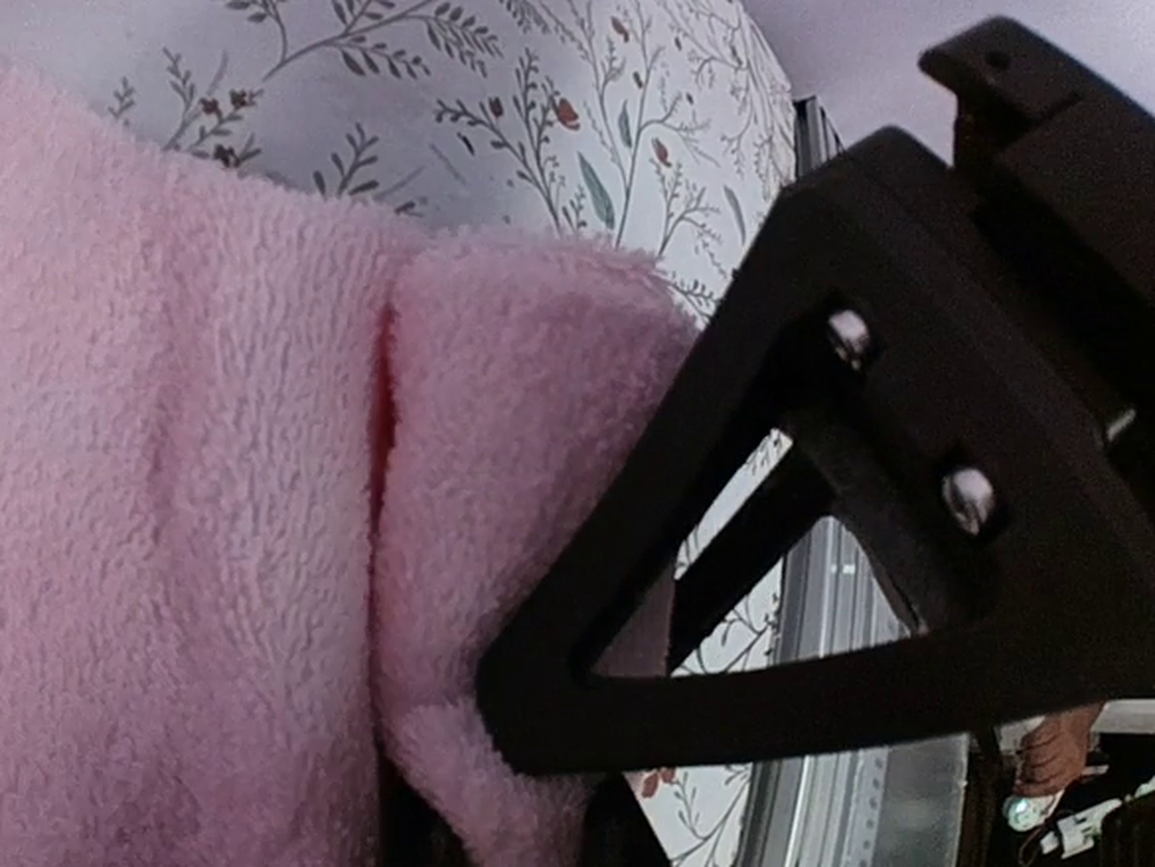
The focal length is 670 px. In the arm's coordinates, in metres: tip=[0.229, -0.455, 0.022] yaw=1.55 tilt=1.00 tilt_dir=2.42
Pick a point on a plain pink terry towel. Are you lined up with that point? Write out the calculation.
Plain pink terry towel: pixel (249, 447)
Going straight down, the gripper lands at: (525, 799)
Offset right in the image ≈ -0.044 m
Offset up in the image ≈ 0.048 m
Image right, in the arm's axes = (cos(yaw), sin(yaw)) = (cos(1.55), sin(1.55)) = (0.021, 1.000)
Image up, in the arm's axes = (-sin(yaw), cos(yaw)) = (-1.000, 0.021)
Move = offset right × image right + offset up × image up = -0.044 × (0.021, 1.000) + 0.048 × (-1.000, 0.021) = (-0.049, -0.043) m
Goal = tip + move = (0.229, -0.455) + (-0.049, -0.043) = (0.180, -0.498) m
Length of the move = √((-0.049)² + (-0.043)²) = 0.065 m
Lined up (within 0.02 m)? 0.065 ≥ 0.02, so no
